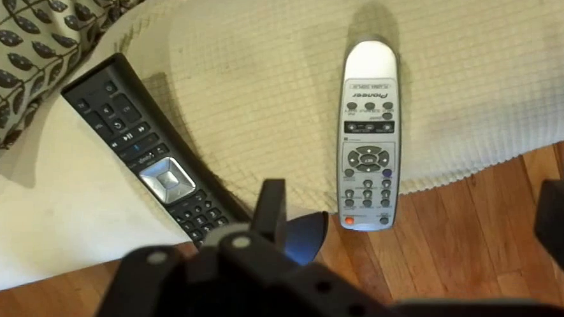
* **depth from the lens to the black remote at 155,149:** 34.7 cm
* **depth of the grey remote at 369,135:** 32.6 cm
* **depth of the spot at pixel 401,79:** 32.3 cm
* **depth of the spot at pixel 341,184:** 35.5 cm
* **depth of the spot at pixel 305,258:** 110.3 cm
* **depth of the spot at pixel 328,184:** 37.4 cm
